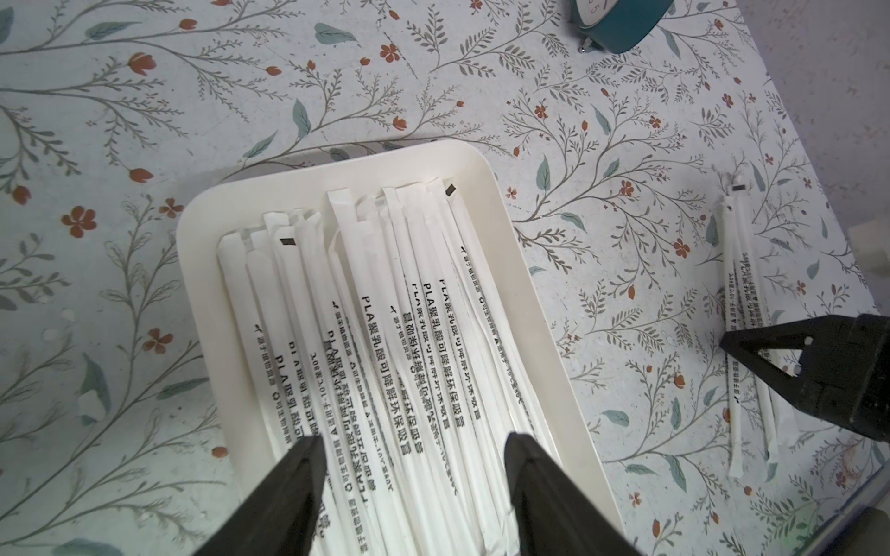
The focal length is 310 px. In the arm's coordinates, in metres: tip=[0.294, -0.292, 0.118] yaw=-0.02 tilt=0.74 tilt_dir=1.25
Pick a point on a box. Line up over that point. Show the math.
Box: at (193, 230)
Spot straight below the gripper: (386, 402)
Error right in the image ~ -0.104 m
Error up in the image ~ 0.086 m
Image right, in the arm's axes = (cos(yaw), sin(yaw)) = (cos(-0.02), sin(-0.02)) = (1.000, -0.020)
Image up, in the arm's axes = (-sin(yaw), cos(yaw)) = (0.020, 1.000)
Move = error right * image right + error up * image up = -0.104 * (1.000, -0.020) + 0.086 * (0.020, 1.000) = (-0.102, 0.088) m
New position = tip + move = (0.294, -0.292) + (-0.102, 0.088) = (0.192, -0.204) m
Distance to move = sqrt((-0.102)**2 + 0.088**2) = 0.135 m
Lined up to begin with (within 0.02 m)? 0.135 >= 0.02, so no
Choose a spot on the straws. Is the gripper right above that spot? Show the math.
Straws: at (385, 313)
Spot straight below the gripper: (386, 402)
Error right in the image ~ -0.001 m
Error up in the image ~ 0.050 m
Image right, in the arm's axes = (cos(yaw), sin(yaw)) = (cos(-0.02), sin(-0.02)) = (1.000, -0.020)
Image up, in the arm's axes = (-sin(yaw), cos(yaw)) = (0.020, 1.000)
Move = error right * image right + error up * image up = -0.001 * (1.000, -0.020) + 0.050 * (0.020, 1.000) = (0.000, 0.050) m
New position = tip + move = (0.294, -0.292) + (0.000, 0.050) = (0.294, -0.242) m
Distance to move = sqrt(0.000**2 + 0.050**2) = 0.050 m
Lined up (within 0.02 m)? 0.050 >= 0.02, so no
